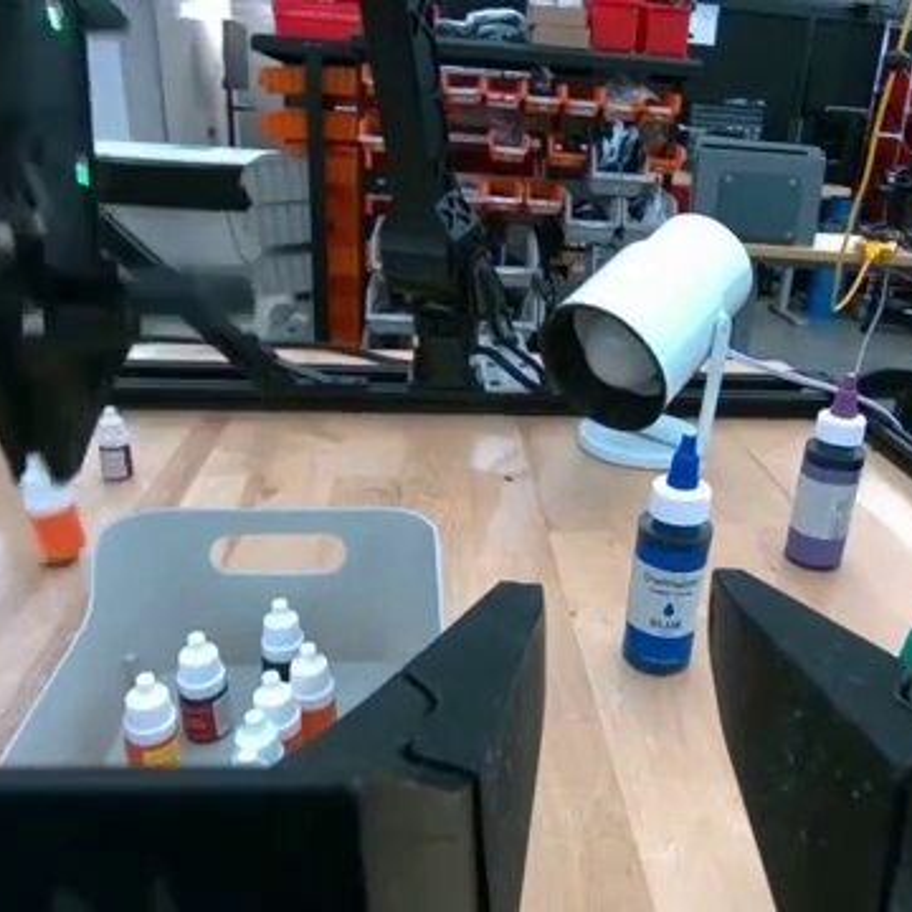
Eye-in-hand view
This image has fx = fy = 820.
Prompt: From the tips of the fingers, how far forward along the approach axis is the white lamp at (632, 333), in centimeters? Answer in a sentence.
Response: Moving straight along its axis, the tool tip reaches the level of the white lamp at (632, 333) after 41.7 centimeters.

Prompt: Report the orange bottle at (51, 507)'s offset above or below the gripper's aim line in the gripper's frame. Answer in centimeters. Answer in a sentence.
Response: The gripper's vertical error to the orange bottle at (51, 507), expressed in its own frame, is 11.2 centimeters down.

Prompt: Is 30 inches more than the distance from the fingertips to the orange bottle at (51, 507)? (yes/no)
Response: Yes

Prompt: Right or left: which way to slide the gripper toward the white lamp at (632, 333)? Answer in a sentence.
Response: In the photo, the white lamp at (632, 333) is found to the right of the gripper.

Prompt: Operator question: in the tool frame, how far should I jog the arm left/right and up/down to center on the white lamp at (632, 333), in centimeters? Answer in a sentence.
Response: To line the gripper up with the white lamp at (632, 333) in its own frame, it should move 4.0 centimeters right and 5.2 centimeters down.

